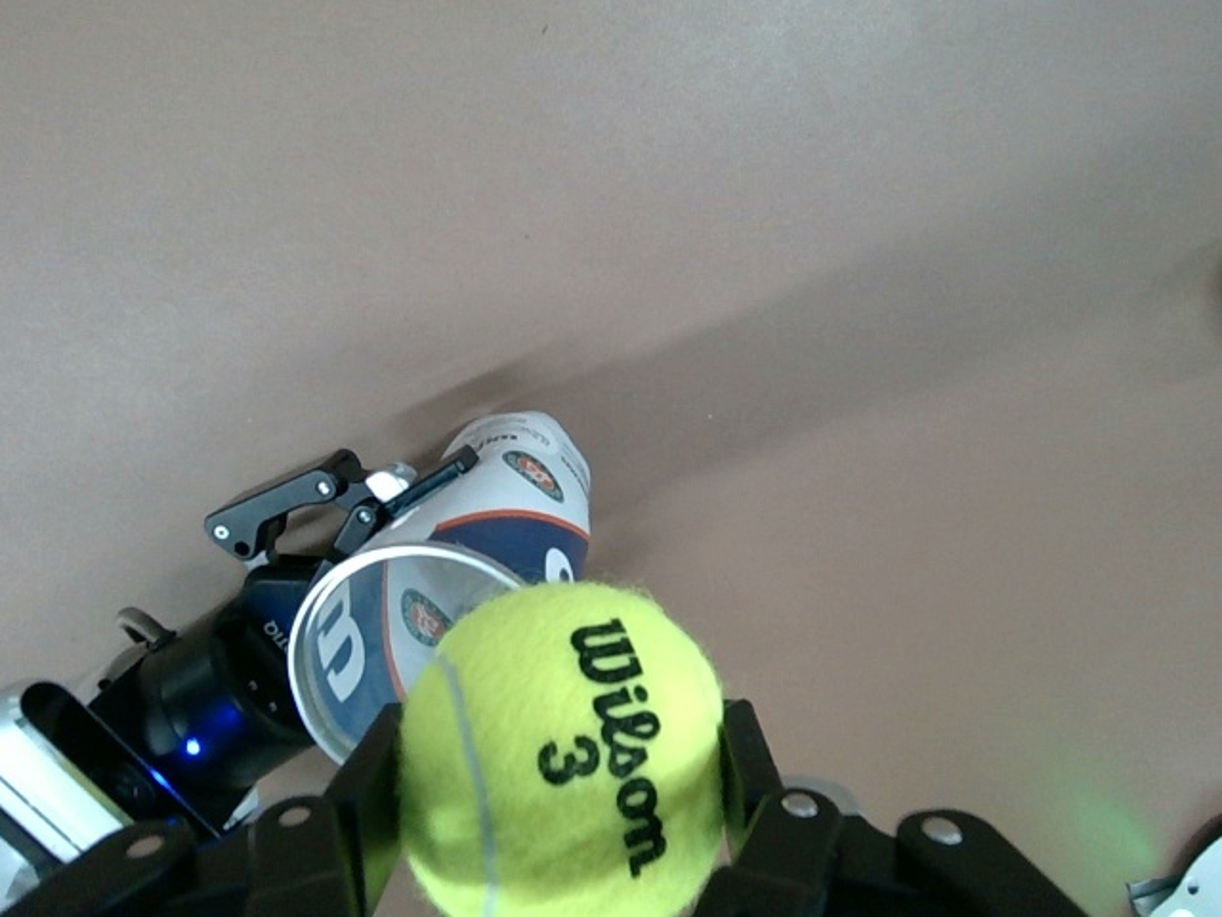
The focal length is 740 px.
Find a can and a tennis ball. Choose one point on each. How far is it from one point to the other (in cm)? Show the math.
Can: pixel (506, 526), depth ≈ 23.0 cm
Tennis ball: pixel (562, 774), depth ≈ 12.0 cm
Gap across the image ≈ 4.0 cm
Depth gap = 23.0 − 12.0 = 11.0 cm
Distance = √(gap across the image² + depth gap²) = √(4.0² + 11.0²) = 11.7 cm
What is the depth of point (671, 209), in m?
0.361
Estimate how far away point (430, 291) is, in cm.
36.9
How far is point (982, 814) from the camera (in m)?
0.501
